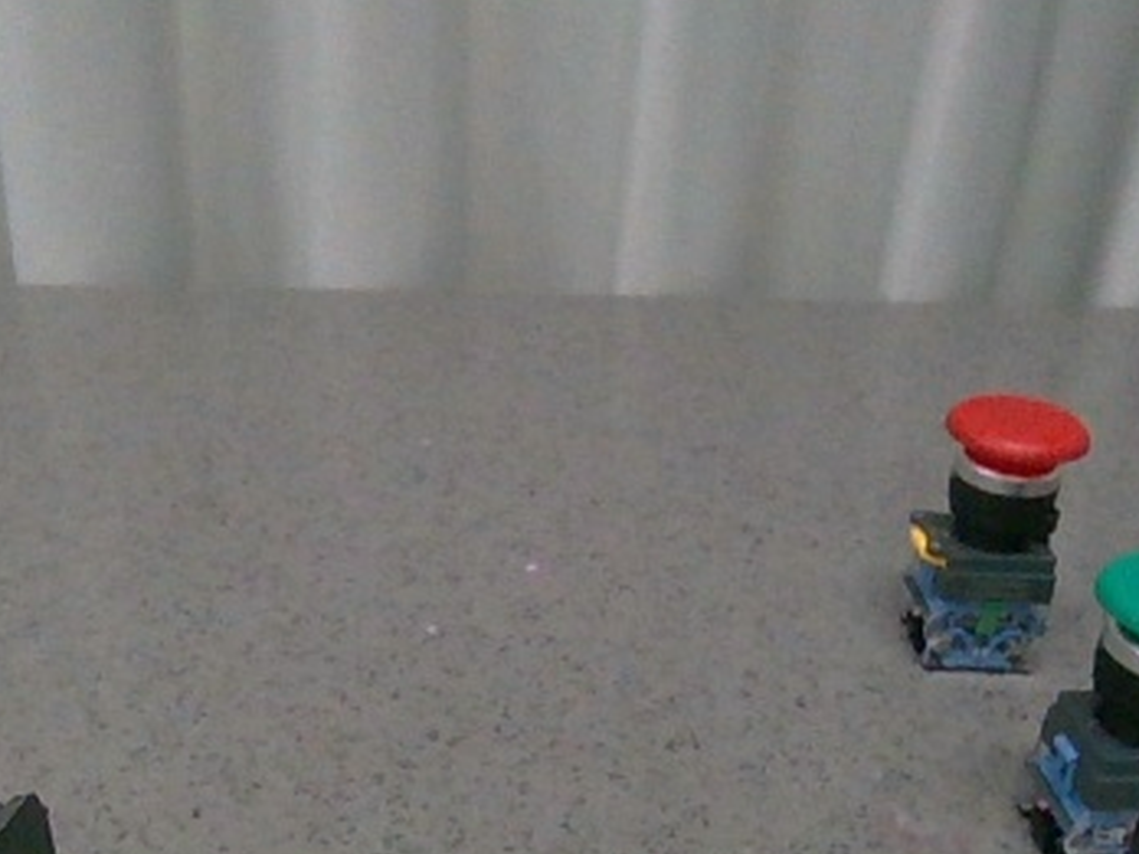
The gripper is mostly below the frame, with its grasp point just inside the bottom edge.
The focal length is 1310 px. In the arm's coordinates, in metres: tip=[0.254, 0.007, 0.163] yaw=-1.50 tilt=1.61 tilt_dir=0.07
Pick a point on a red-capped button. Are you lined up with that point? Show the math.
Red-capped button: pixel (1022, 436)
Spot straight below the gripper: below the picture
Error right in the picture ≈ 0.151 m
Error up in the picture ≈ 0.248 m
Picture right, in the arm's axes = (cos(yaw), sin(yaw)) = (cos(-1.50), sin(-1.50)) = (0.071, -0.997)
Picture up, in the arm's axes = (-sin(yaw), cos(yaw)) = (0.997, 0.071)
Move = error right · picture right + error up · picture up = 0.151 · (0.071, -0.997) + 0.248 · (0.997, 0.071) = (0.258, -0.133) m
New position = tip + move = (0.254, 0.007) + (0.258, -0.133) = (0.512, -0.126) m
Length of the move = √(0.258² + (-0.133)²) = 0.290 m
Lined up (within 0.02 m)? 0.290 ≥ 0.02, so no
